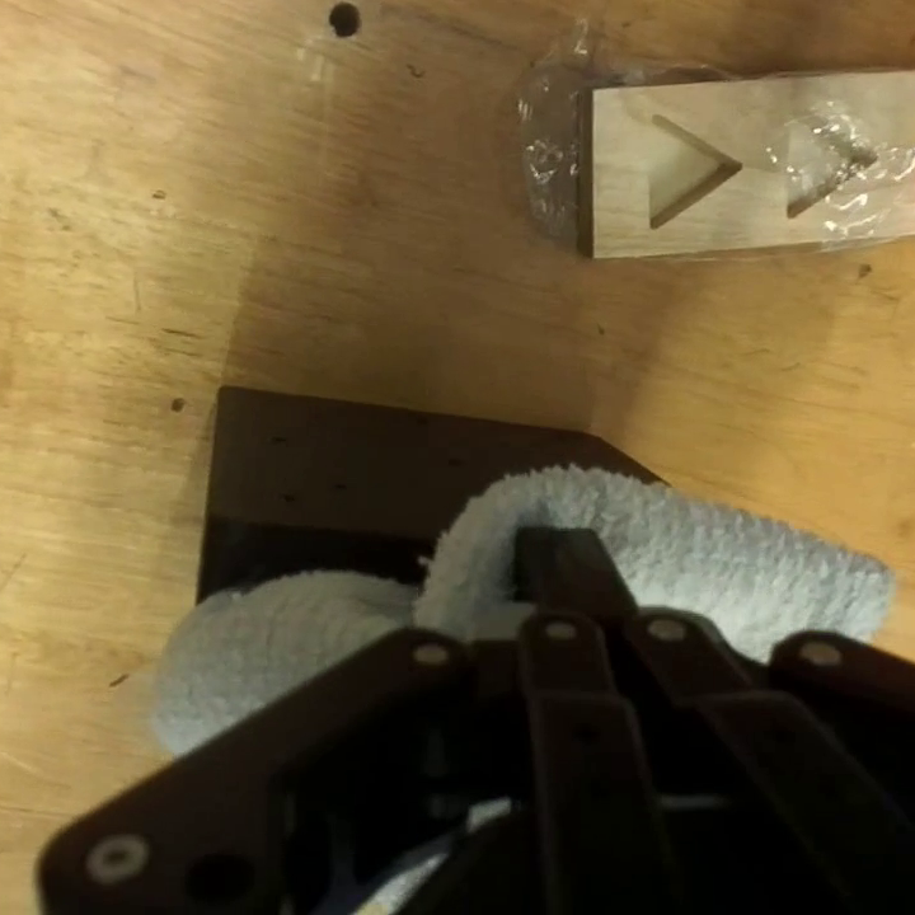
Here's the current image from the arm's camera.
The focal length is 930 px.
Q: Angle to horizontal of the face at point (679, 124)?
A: 1°
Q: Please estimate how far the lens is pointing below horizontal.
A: 70°
